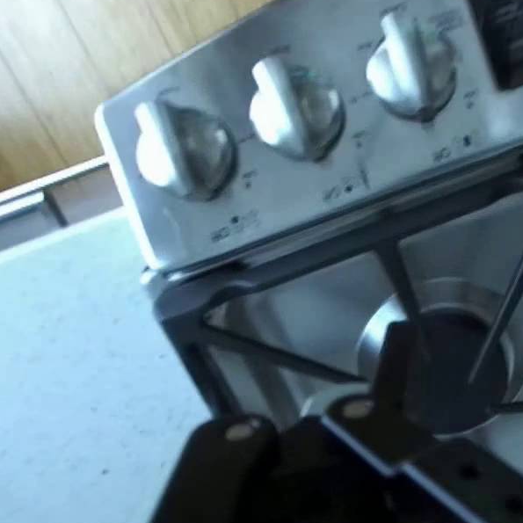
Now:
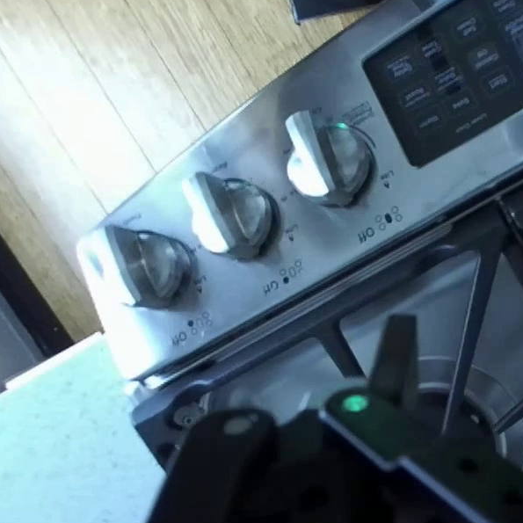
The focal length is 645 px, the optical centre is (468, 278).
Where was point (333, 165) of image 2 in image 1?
[427, 74]
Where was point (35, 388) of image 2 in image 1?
[25, 263]
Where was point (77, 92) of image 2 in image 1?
out of view
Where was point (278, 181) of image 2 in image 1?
[349, 79]
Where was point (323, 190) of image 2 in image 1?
[415, 100]
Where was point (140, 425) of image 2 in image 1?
[166, 321]
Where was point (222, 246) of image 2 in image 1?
[291, 142]
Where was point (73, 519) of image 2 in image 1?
[57, 405]
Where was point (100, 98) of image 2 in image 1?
out of view
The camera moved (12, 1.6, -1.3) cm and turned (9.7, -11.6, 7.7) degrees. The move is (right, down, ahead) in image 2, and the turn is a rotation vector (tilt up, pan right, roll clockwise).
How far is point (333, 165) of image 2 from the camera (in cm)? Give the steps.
Same point in image 1: (427, 74)
Lens distortion: small
With the camera's turn undone = (427, 74) rotated by (-9.7, 11.6, -7.7) degrees = (538, 187)
Parallax in x = 538 − 333 = 205 px
Pixels from centre = 538 − 468 = 70 px
Depth = (focal length × move right − pixels from centre × move ahead) / parallax = (645 × 12 − 70 × (-1.3)) / 205 = (7740 − (-91)) / 205 = 7831 / 205 = 38.2 cm
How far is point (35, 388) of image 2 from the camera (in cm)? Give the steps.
Same point in image 1: (25, 263)
Lens distortion: small
With the camera's turn undone = (25, 263) rotated by (-9.7, 11.6, -7.7) degrees = (199, 415)
Parallax in x = 199 − 35 = 164 px
Pixels from centre = 199 − 468 = -269 px
Depth = (focal length × move right − pixels from centre × move ahead) / parallax = (645 × 12 − (-269) × (-1.3)) / 164 = (7740 − 349.7) / 164 = 7390.3 / 164 = 45.1 cm
